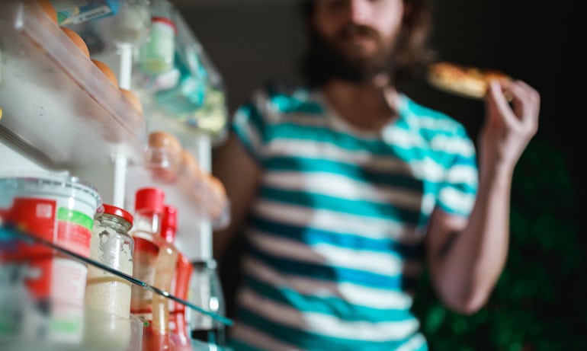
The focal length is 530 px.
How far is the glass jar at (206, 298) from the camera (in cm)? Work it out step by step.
Edge pixels: (207, 259), (206, 342)
Actual size ≈ 14.6 cm
Apparent size = √((207 - 206)² + (342 - 259)²) = 83 px
Distance = focal length · actual size / apparent size = 530 · 14.6 / 83 = 93.2 cm
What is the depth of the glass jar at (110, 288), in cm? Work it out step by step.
Edge pixels: (111, 205), (107, 346)
Actual size ≈ 14.6 cm
Apparent size = √((111 - 107)² + (346 - 205)²) = 141 px
Distance = focal length · actual size / apparent size = 530 · 14.6 / 141 = 54.9 cm
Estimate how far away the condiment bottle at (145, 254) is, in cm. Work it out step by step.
Edge pixels: (150, 187), (139, 317)
Actual size ≈ 17.0 cm
Apparent size = √((150 - 139)² + (317 - 187)²) = 130 px
Distance = focal length · actual size / apparent size = 530 · 17.0 / 130 = 69.3 cm
